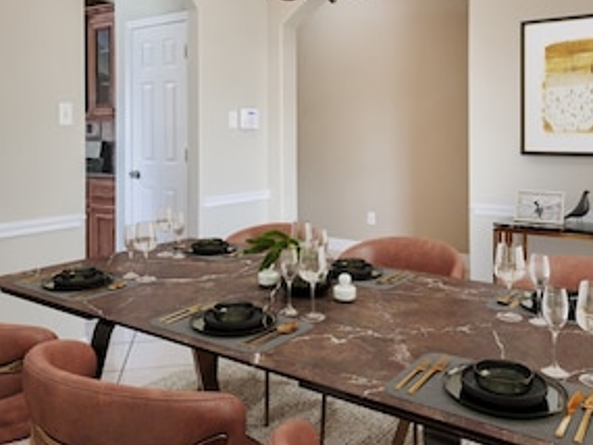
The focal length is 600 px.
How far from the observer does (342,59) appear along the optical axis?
19.2 ft

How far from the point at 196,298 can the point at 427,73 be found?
3.95 metres

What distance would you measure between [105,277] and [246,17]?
293 cm

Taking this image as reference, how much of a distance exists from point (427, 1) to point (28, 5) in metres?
3.47

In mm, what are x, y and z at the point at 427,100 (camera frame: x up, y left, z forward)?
(1132, -1212, 5404)

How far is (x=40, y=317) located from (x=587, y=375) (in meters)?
3.05

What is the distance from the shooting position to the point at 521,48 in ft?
12.0

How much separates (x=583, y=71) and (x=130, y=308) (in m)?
2.90

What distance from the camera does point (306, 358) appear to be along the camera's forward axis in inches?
63.2

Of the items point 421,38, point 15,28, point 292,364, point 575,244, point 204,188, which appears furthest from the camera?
point 421,38

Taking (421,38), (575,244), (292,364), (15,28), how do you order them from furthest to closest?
(421,38)
(575,244)
(15,28)
(292,364)

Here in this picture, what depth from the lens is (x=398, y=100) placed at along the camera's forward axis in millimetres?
5575

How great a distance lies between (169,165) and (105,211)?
1.00 metres

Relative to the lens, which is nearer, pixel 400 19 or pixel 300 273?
pixel 300 273

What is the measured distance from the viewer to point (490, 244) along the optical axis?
399 cm

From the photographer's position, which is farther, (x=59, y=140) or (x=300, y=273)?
(x=59, y=140)

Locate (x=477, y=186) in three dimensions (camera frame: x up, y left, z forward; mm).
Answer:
(256, -1213, 3991)

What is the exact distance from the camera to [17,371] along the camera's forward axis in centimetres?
183

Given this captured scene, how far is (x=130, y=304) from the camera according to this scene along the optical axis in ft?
6.72

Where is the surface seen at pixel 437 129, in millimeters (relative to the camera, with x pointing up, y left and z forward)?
(857, -1294, 5380)

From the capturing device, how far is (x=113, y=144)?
5.32 m

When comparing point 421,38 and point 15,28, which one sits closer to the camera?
point 15,28

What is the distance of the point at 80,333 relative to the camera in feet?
12.9
